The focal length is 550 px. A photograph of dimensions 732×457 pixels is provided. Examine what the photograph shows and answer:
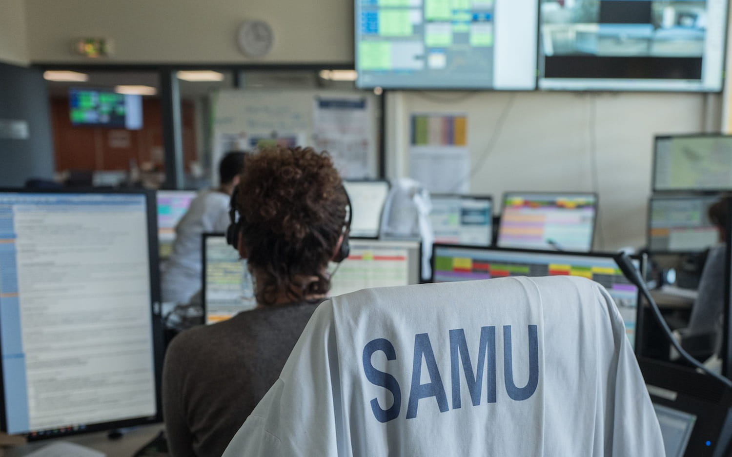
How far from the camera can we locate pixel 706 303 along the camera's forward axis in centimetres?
205

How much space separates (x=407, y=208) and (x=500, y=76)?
1.86 meters

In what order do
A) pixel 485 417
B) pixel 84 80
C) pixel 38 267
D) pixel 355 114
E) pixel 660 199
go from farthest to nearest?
pixel 84 80, pixel 355 114, pixel 660 199, pixel 38 267, pixel 485 417

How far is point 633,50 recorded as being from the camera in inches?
146

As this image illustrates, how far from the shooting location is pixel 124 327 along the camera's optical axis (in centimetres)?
124

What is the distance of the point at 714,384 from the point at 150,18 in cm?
400

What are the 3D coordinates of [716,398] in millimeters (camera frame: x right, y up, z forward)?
(626, -305, 976)

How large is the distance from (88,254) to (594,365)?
105 cm

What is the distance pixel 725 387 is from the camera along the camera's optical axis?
3.18ft

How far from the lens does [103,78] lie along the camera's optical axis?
28.7 ft

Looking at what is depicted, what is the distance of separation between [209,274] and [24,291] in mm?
473

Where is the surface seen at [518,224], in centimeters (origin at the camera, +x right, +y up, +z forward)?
(96, 3, 345)

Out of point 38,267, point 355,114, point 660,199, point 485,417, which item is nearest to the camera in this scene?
point 485,417

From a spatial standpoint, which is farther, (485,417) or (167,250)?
(167,250)

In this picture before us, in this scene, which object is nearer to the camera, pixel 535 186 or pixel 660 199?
pixel 660 199

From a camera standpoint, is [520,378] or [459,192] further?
[459,192]

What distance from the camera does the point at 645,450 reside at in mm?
735

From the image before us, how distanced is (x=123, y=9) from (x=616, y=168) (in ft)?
12.2

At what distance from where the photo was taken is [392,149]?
158 inches

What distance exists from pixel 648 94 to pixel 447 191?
1.60m

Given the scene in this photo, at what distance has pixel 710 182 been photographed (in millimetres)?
3486

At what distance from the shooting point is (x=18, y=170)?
12.8ft

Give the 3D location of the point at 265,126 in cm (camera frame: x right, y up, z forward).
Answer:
(-74, 75, 403)
